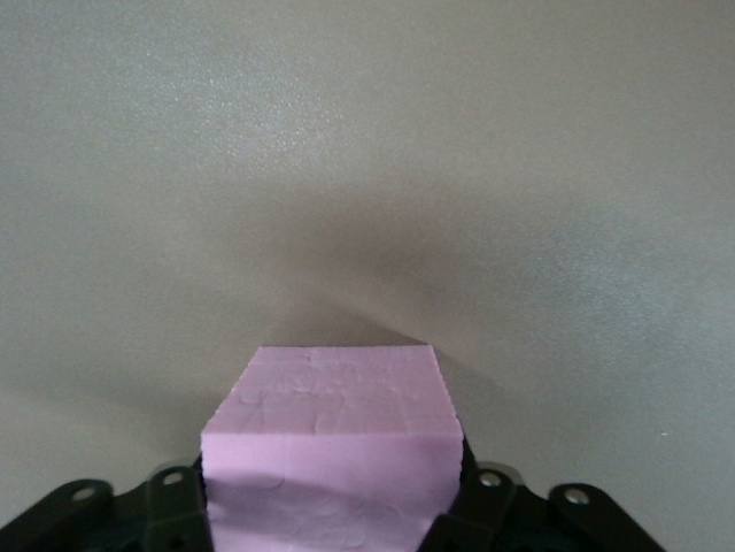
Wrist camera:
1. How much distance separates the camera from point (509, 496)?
106 mm
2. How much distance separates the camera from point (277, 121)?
148 mm
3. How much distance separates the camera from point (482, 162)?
151 mm
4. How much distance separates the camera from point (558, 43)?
144 mm
